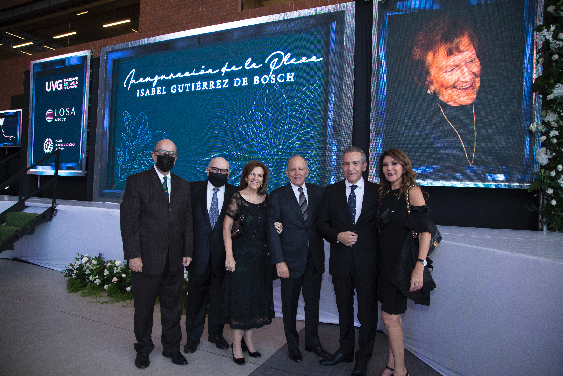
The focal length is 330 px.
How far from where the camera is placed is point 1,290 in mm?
4301

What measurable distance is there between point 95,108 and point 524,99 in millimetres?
6947

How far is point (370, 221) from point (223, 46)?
4.04 m

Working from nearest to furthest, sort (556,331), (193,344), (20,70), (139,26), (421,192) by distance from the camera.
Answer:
(556,331) < (421,192) < (193,344) < (139,26) < (20,70)

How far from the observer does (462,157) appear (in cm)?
380

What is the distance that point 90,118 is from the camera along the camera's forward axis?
652cm

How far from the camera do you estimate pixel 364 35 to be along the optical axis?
4398mm

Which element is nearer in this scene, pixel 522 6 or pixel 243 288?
pixel 243 288

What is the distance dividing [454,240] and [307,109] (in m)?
2.65

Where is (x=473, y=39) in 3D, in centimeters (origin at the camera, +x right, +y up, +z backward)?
(217, 168, -379)

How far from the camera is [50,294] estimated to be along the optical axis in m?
4.21

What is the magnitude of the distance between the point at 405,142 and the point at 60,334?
13.4 feet

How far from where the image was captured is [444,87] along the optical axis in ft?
12.8

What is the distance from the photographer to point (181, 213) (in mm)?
2646

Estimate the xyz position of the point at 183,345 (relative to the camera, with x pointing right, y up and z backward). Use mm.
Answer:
(-836, -1340, -2859)

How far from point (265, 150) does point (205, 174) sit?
115cm

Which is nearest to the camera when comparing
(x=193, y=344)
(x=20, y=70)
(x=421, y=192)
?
(x=421, y=192)

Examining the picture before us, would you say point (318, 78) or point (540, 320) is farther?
point (318, 78)

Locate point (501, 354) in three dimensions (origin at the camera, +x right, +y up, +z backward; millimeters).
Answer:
(1319, -999, -2010)

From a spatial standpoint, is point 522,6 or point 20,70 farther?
point 20,70

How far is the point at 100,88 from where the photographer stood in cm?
626

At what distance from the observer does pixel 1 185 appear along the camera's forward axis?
14.9 ft

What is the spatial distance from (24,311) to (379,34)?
515 cm
